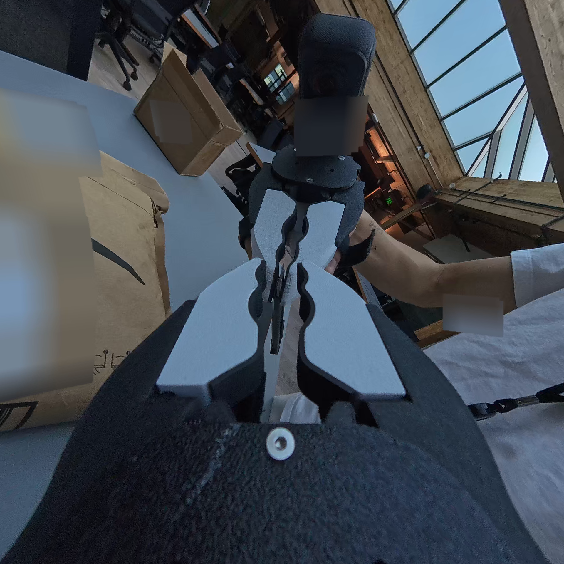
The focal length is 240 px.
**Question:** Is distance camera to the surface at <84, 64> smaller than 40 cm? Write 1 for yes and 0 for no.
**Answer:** 0

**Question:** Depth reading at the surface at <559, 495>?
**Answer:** 17.8 cm.

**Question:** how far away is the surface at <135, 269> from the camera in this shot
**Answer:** 30.1 cm.

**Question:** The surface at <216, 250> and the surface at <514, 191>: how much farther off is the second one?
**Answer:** 385.8 cm.

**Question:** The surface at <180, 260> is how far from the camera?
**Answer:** 47.8 cm.

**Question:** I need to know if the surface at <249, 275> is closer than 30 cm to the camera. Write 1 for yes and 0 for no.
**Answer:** 1

